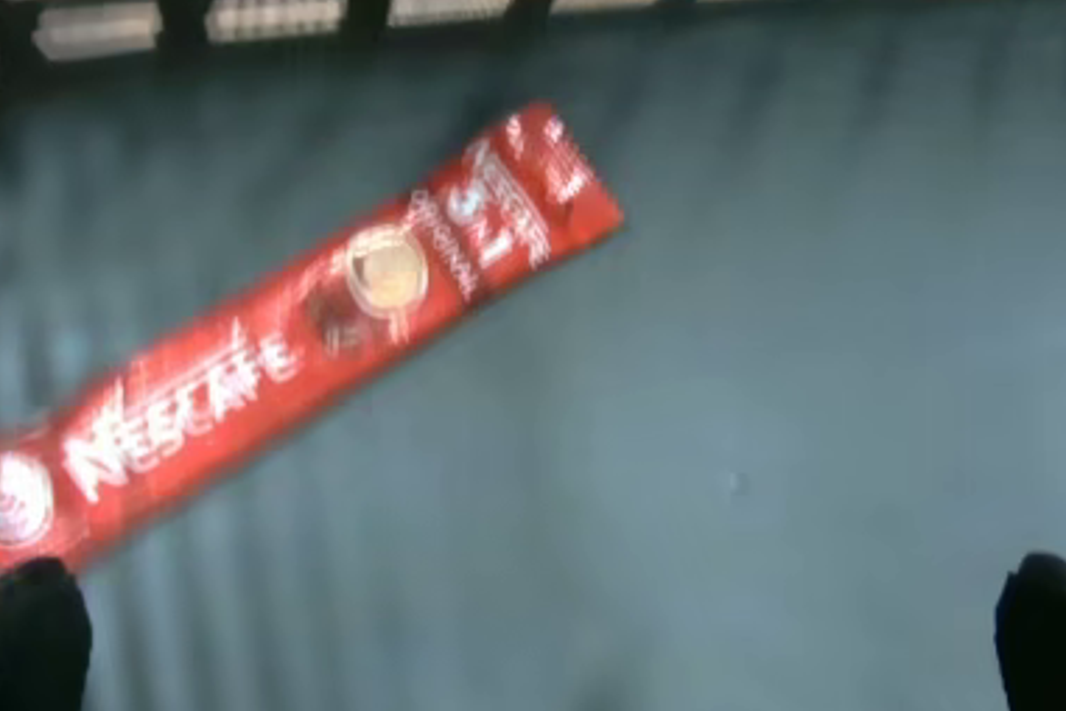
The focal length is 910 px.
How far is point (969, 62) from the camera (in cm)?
25.1
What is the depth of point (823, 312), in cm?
23.1
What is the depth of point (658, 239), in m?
0.222
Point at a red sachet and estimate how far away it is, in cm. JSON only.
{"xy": [62, 482], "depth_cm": 17.3}
